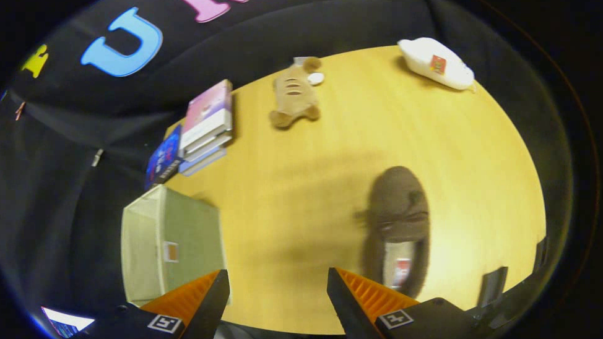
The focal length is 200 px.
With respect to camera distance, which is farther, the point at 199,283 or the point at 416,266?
the point at 416,266

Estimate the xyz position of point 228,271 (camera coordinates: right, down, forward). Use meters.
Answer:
(-0.154, 0.251, 0.367)

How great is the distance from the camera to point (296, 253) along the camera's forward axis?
335 mm

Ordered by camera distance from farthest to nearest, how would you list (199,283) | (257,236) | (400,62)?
(400,62) → (257,236) → (199,283)

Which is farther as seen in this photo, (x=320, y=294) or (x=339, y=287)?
(x=320, y=294)

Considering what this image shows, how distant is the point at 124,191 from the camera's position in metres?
0.785

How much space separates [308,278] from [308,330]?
12.2 cm

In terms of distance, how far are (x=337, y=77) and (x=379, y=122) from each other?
0.695 ft

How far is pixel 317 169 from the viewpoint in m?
0.396

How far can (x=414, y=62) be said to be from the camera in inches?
13.81

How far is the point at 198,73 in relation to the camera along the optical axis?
0.600m

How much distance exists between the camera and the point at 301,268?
12.59 inches

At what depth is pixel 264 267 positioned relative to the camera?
34.4 cm

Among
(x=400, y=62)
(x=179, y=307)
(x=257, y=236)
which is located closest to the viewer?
(x=179, y=307)

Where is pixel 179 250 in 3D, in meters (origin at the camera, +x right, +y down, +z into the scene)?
(-0.209, 0.157, 0.276)

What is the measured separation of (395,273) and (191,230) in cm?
36.2

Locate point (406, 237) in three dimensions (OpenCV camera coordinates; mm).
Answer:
(142, 97, 229)

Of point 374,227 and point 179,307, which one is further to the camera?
point 374,227

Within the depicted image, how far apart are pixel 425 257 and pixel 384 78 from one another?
0.454 meters

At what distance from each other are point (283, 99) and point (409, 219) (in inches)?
14.90

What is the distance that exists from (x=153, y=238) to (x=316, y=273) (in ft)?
1.368

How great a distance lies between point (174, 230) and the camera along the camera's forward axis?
0.288 metres

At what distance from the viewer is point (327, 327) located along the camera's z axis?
0.808 ft
